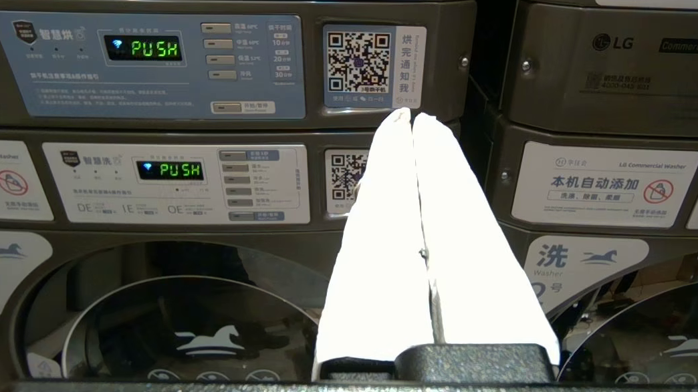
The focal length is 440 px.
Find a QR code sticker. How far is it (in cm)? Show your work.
Position in the image: (358, 49)
Endpoints: (327, 61), (390, 63)
Size in pixels = √((390 − 327)² + (63 − 61)²) = 63 px
Physical size ≈ 6.2 cm
Distance = focal length × physical size / size in pixels = 440 × 6.2 / 63 = 43.3 cm
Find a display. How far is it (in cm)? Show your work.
Position in the image: (128, 47)
Endpoints: (105, 47), (180, 47)
Size in pixels = 180 − 105 = 75 px
Physical size ≈ 7.0 cm
Distance = focal length × physical size / size in pixels = 440 × 7.0 / 75 = 41.1 cm
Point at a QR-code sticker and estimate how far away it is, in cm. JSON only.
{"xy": [345, 160], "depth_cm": 49.0}
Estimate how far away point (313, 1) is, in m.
0.41
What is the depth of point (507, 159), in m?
0.52
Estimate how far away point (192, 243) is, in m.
0.55
